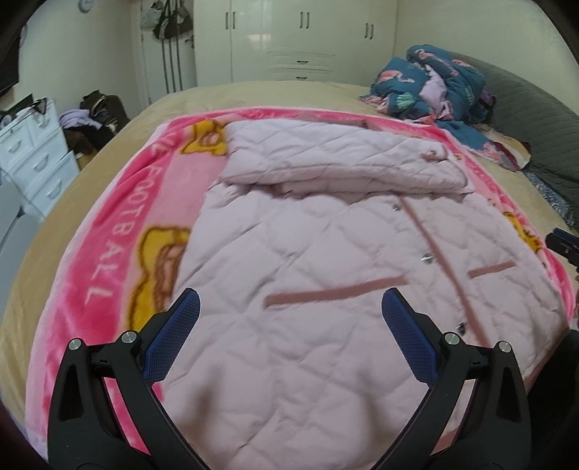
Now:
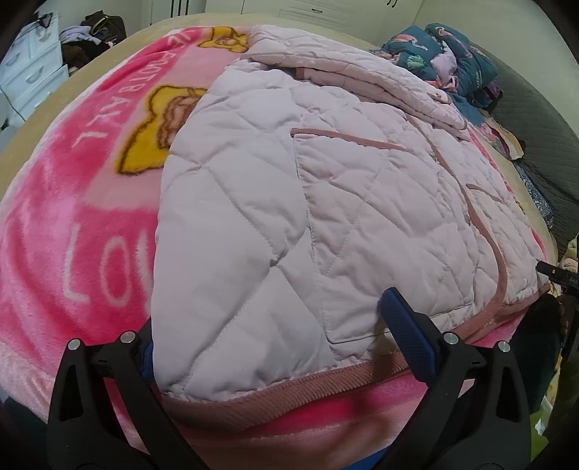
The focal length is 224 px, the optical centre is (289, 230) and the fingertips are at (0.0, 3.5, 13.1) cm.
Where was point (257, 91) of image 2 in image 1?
[230, 246]
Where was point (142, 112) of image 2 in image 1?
[136, 269]
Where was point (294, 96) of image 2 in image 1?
[270, 236]
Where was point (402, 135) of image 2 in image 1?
[391, 245]
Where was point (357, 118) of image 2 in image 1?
[338, 245]
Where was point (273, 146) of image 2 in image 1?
[245, 334]
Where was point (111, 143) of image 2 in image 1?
[117, 305]
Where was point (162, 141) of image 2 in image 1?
[159, 307]
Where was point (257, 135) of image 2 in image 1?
[230, 322]
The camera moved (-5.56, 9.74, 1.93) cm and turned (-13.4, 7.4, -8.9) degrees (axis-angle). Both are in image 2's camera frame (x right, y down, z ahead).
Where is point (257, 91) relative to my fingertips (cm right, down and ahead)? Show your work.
In image 1: (230, 246)
Lens distortion: too large to triangulate
Estimated depth ≈ 20.1 cm
Right of the camera ≈ -3.4 cm
Down from the camera ≈ -14.6 cm
Offset = (right, down, depth) - fingertips = (-3.4, -14.6, 20.1) - (0.0, 3.5, 13.1) = (-3.4, -18.1, 7.0) cm
Is that point where the fingertips would close? no
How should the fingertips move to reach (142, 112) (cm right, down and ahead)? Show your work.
In image 1: (136, 269)
Lens distortion: too large to triangulate
Estimated depth ≈ 18.5 cm
Right of the camera ≈ -16.5 cm
Down from the camera ≈ -13.2 cm
Offset = (right, down, depth) - fingertips = (-16.5, -13.2, 18.5) - (0.0, 3.5, 13.1) = (-16.5, -16.7, 5.4) cm
Is that point where the fingertips would close? no
